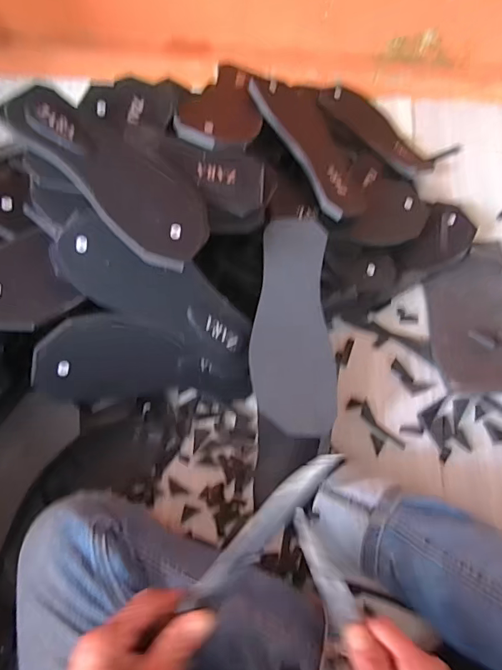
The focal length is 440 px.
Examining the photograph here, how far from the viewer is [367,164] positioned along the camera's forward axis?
2.371 ft

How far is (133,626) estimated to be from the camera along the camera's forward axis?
293mm

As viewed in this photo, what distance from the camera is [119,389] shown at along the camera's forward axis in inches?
20.34

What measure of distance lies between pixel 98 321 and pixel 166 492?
221mm

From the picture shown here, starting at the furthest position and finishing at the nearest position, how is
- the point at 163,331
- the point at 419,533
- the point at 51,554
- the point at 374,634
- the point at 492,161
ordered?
the point at 492,161 → the point at 163,331 → the point at 419,533 → the point at 51,554 → the point at 374,634

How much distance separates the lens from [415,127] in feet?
2.627

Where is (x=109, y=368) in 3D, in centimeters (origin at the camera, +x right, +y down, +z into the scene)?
(-16.2, 3.8, 50.3)

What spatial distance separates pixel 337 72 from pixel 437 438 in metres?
0.687

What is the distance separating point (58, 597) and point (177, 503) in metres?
0.174

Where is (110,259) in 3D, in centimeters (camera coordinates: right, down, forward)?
(-15.1, -8.1, 47.1)

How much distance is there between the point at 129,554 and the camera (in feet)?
1.340

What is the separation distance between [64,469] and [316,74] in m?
0.809

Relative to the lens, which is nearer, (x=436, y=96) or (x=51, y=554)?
(x=51, y=554)

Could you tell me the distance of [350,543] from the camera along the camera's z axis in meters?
0.469

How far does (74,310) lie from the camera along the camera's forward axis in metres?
0.463

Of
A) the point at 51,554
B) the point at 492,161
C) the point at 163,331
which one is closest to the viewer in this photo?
the point at 51,554

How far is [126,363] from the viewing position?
50.9cm

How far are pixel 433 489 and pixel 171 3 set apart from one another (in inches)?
36.00

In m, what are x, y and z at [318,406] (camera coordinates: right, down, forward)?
(0.079, 0.084, 0.513)

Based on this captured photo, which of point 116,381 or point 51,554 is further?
point 116,381

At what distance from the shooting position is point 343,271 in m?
0.596

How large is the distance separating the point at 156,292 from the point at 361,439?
315 mm

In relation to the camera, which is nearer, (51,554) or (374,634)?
(374,634)
